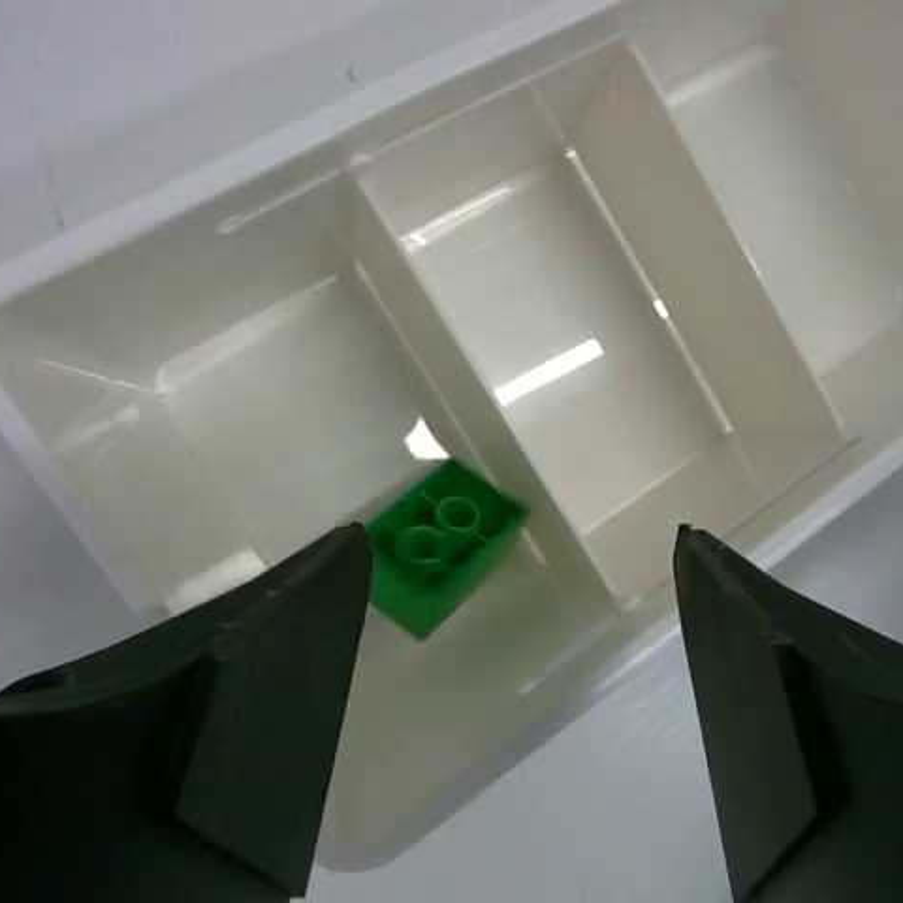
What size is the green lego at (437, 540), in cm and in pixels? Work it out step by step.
Physical size: about 4.7 cm
Edge pixels: (375, 603), (492, 486)
Size in the image = sqrt((492 - 375)^2 + (603 - 486)^2) = 165 px
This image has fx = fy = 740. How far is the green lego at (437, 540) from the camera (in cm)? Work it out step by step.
Distance from the camera = focal length * physical size / size in the image = 740 * 4.7 / 165 = 21.1 cm
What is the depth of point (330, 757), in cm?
12.3
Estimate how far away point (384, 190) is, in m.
0.20
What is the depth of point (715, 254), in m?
0.23
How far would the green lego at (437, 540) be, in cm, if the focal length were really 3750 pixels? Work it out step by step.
Distance from the camera = focal length * physical size / size in the image = 3750 * 4.7 / 165 = 106.8 cm
